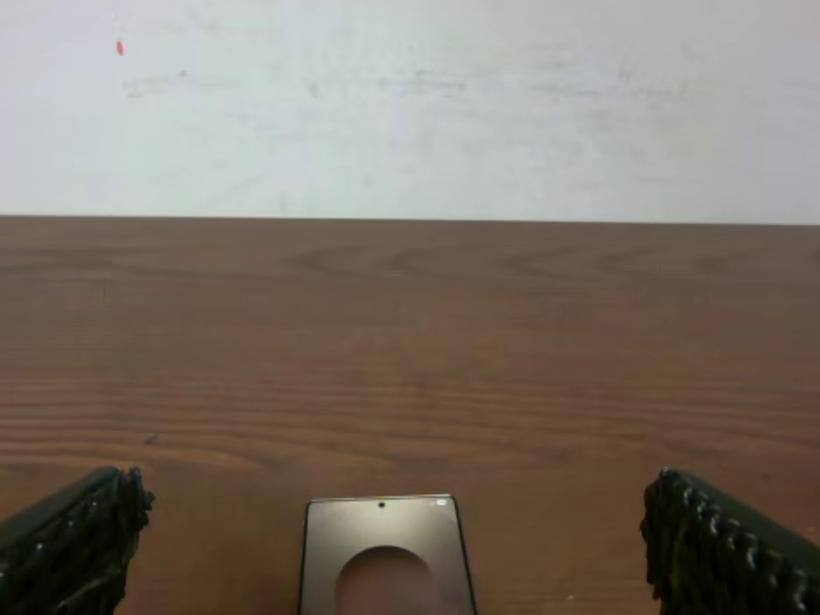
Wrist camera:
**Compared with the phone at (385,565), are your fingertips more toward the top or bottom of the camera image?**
top

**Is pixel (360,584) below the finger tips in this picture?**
yes

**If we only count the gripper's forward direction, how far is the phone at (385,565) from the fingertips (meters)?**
0.112 m

